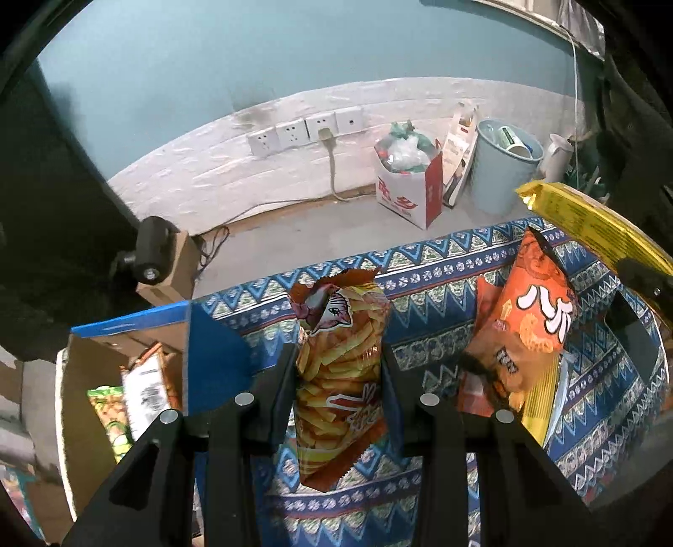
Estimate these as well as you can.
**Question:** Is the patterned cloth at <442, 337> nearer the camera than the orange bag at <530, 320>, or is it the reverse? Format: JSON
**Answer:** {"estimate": "orange bag"}

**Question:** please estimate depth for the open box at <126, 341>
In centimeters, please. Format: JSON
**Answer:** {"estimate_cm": 22.7}

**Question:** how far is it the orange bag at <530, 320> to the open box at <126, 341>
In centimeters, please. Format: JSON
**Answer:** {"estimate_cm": 41.4}

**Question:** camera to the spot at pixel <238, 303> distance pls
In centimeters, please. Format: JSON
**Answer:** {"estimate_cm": 28.7}

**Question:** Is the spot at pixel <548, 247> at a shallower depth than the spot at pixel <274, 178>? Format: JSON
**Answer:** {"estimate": true}

